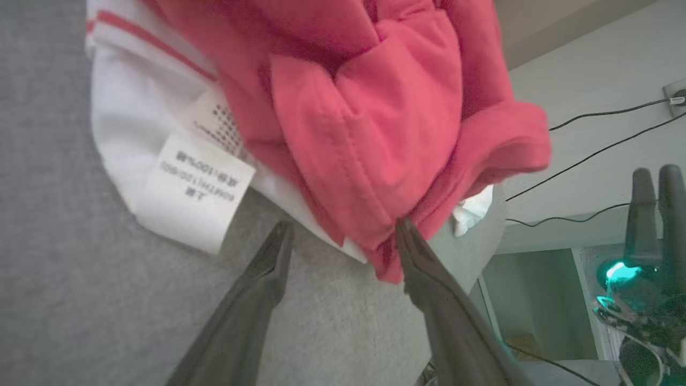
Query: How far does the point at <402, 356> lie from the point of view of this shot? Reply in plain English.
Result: Along the camera's viewing axis, the point at <402, 356> is 19.4 centimetres out.
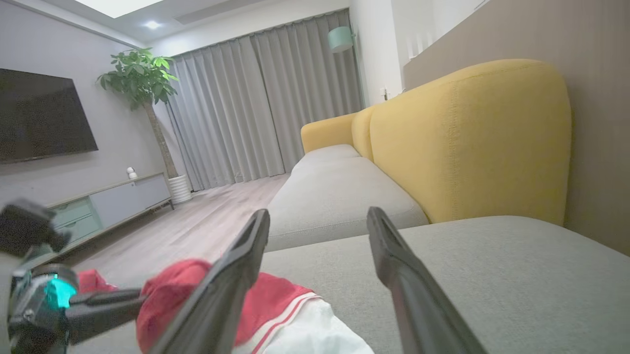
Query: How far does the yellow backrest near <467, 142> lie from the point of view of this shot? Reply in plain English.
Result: Along the camera's viewing axis, the yellow backrest near <467, 142> is 56.0 centimetres out.
